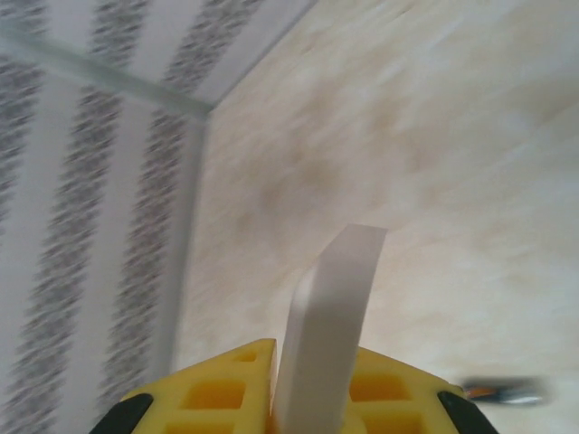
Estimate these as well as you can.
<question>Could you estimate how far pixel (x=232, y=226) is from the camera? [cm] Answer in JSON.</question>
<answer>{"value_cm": 53.9}</answer>
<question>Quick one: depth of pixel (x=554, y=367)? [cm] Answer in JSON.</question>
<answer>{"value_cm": 17.2}</answer>
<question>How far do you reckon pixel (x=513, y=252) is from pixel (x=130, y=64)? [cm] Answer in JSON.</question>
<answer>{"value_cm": 73.1}</answer>
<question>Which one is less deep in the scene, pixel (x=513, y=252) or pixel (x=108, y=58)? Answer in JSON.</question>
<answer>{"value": "pixel (x=513, y=252)"}</answer>
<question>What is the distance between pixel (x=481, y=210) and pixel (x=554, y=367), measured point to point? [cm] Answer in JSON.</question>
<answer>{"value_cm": 9.1}</answer>
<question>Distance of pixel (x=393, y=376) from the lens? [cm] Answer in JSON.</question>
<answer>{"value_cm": 7.0}</answer>
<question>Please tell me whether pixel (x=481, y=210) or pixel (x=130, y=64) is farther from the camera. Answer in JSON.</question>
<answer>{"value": "pixel (x=130, y=64)"}</answer>
